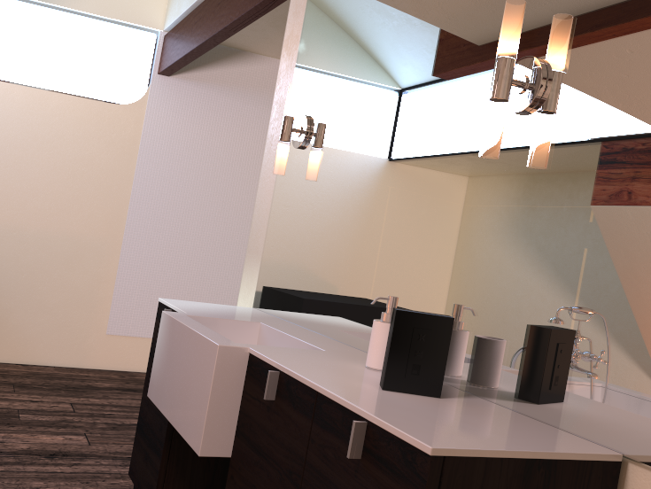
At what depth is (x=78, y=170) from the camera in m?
5.55

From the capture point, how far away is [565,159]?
1.52 metres

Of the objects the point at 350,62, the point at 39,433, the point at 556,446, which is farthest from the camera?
the point at 39,433

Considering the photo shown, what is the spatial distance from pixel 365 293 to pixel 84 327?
3.96 m

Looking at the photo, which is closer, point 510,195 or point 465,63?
point 510,195

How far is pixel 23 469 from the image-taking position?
10.9 feet

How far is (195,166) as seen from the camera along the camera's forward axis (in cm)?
589

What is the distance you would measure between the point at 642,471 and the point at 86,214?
4900 millimetres

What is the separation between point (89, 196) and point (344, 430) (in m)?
4.59

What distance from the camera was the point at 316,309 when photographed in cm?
245

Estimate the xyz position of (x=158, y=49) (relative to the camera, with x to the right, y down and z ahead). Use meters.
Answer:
(-1.23, -1.43, 5.75)

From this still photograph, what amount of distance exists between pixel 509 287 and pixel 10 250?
180 inches

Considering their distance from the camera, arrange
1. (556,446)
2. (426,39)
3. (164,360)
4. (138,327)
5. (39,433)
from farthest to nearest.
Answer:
(138,327), (39,433), (164,360), (426,39), (556,446)

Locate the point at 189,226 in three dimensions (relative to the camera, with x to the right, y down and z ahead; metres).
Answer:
(-1.02, -0.14, 5.90)

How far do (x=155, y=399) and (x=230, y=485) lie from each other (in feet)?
1.79

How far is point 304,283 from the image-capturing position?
2.57 metres

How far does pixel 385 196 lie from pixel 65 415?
2.86 m

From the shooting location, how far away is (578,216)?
57.4 inches

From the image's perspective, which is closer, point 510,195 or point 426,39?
point 510,195

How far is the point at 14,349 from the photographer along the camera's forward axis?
17.9 feet

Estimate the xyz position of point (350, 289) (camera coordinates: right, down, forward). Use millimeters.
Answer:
(71, 129, 2257)

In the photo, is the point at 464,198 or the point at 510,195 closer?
the point at 510,195

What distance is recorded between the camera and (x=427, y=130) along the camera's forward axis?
2014mm
